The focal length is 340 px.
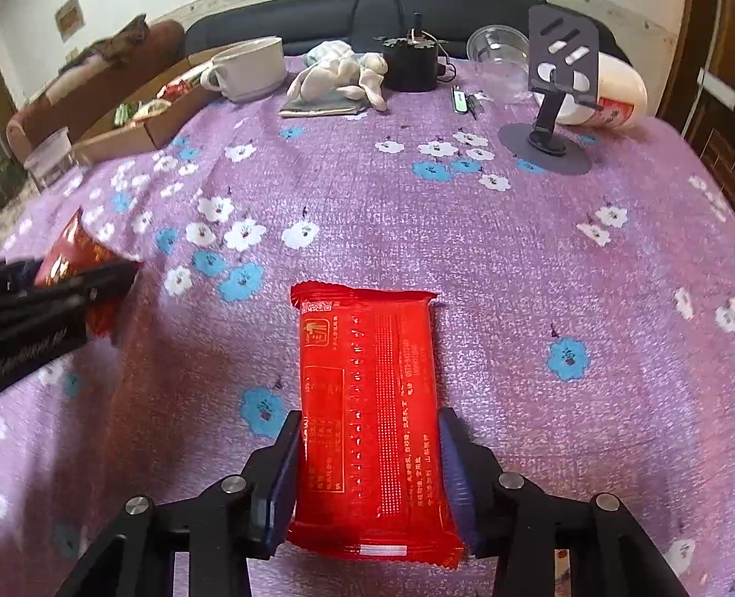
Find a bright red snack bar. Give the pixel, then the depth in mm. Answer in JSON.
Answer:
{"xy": [369, 415], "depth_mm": 106}

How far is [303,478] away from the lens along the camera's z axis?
9.4cm

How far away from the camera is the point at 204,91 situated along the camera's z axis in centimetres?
31.4

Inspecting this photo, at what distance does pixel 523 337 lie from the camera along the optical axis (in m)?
0.138

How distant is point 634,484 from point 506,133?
0.263 m

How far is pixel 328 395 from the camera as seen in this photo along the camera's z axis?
111 mm

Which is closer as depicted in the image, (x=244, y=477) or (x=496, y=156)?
(x=244, y=477)

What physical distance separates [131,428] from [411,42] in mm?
376

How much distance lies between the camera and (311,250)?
0.174 metres

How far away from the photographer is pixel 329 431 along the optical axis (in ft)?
0.338

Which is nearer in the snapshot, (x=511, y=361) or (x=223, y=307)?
(x=511, y=361)

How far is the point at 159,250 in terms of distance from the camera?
0.603ft

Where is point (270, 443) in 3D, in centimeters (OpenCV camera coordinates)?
(-3.8, 5.5, 11.9)

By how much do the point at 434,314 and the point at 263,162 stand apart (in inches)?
6.65

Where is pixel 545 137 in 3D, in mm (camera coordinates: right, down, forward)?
(147, -139, 234)

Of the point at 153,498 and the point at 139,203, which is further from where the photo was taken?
the point at 139,203

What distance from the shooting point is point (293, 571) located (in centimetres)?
9.0

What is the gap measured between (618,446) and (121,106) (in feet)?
2.108
